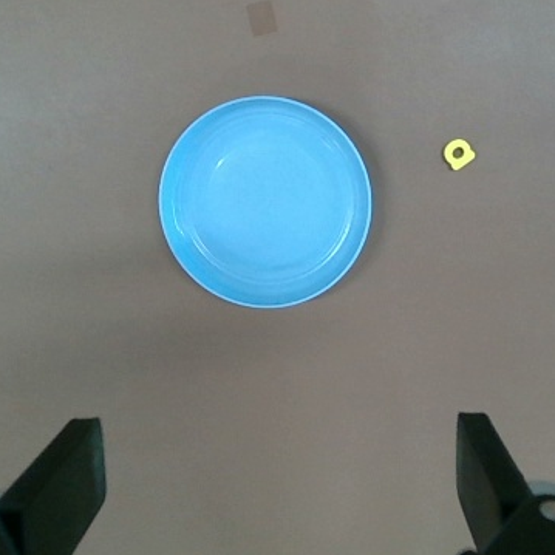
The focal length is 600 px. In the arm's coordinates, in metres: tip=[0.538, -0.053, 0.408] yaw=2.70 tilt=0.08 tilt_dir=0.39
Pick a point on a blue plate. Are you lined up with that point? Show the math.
Blue plate: pixel (263, 187)
Where the gripper would land: (335, 204)
Error right in the picture ≈ -0.068 m
Error up in the picture ≈ 0.017 m
Picture right, in the arm's axes = (cos(yaw), sin(yaw)) = (cos(2.70), sin(2.70)) = (-0.904, 0.427)
Picture up, in the arm's axes = (-sin(yaw), cos(yaw)) = (-0.427, -0.904)
Move = error right × picture right + error up × picture up = -0.068 × (-0.904, 0.427) + 0.017 × (-0.427, -0.904) = (0.054, -0.044) m
New position = tip + move = (0.538, -0.053) + (0.054, -0.044) = (0.592, -0.097) m
Length of the move = √(0.054² + (-0.044)²) = 0.070 m
Lined up (within 0.02 m)? 0.070 ≥ 0.02, so no
